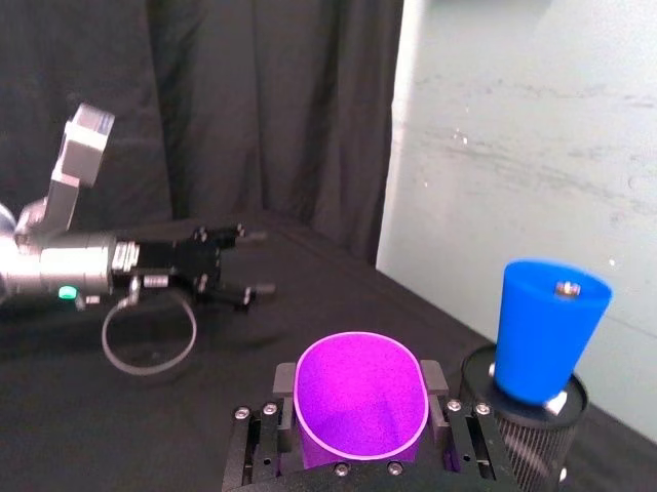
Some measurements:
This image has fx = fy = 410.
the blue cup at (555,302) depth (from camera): 22.4 centimeters
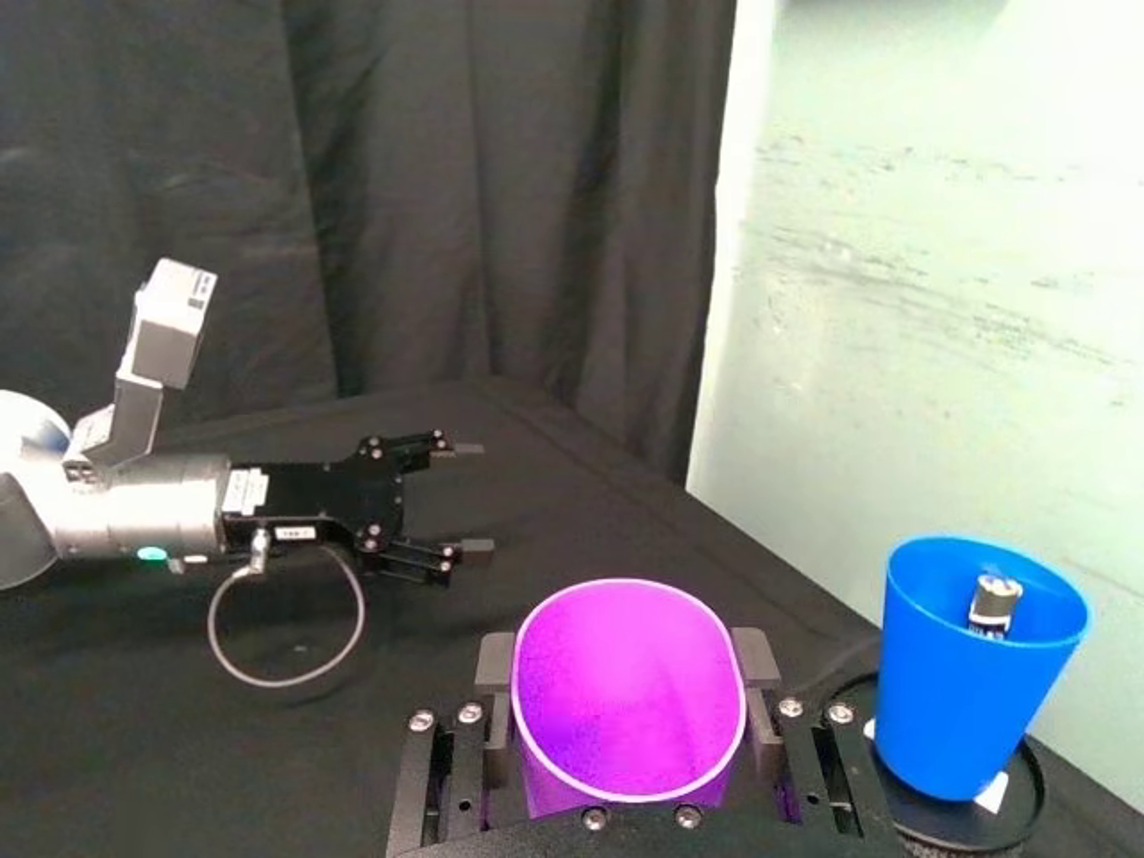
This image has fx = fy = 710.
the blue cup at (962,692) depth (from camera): 23.1 centimeters
